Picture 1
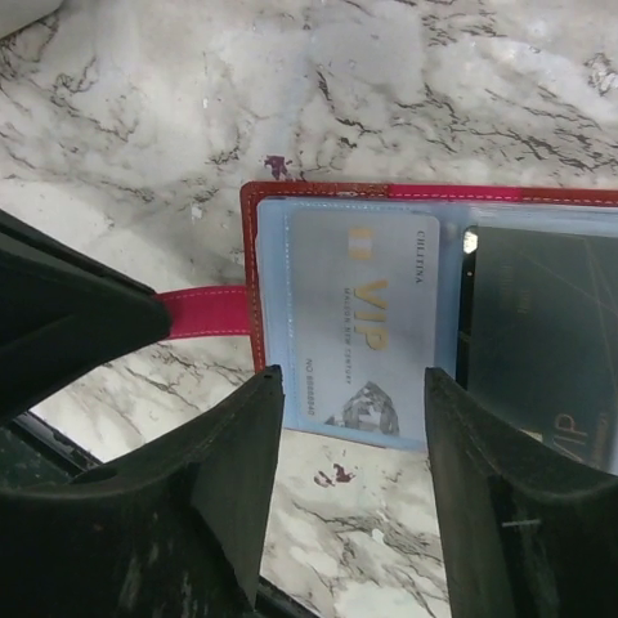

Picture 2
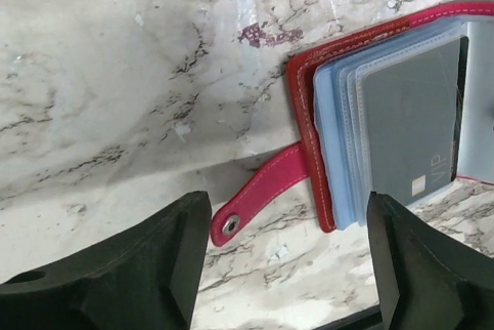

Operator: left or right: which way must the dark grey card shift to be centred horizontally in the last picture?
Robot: left
